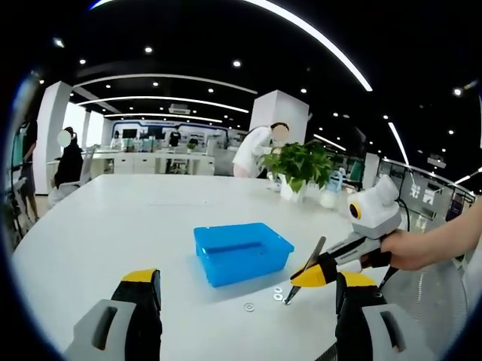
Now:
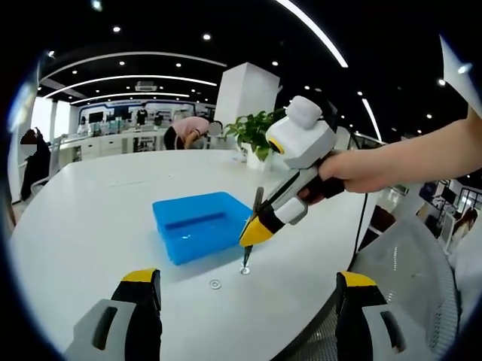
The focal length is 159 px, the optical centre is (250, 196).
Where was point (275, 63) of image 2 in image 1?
[303, 90]
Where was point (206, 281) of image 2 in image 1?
[241, 304]
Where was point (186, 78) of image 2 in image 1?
[218, 104]
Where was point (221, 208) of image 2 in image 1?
[258, 238]
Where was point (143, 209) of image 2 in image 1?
[182, 232]
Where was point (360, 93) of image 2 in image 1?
[386, 117]
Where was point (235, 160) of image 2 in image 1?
[269, 190]
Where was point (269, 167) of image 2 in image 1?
[302, 198]
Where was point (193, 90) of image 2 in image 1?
[225, 116]
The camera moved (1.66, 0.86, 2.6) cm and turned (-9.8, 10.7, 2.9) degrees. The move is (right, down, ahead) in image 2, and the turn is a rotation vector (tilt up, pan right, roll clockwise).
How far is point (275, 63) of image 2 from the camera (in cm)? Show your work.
In image 1: (303, 90)
Lens distortion: too large to triangulate
Depth ≈ 235.3 cm
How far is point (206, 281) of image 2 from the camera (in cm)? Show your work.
In image 1: (241, 304)
Lens distortion: too large to triangulate
Depth ≈ 19.7 cm
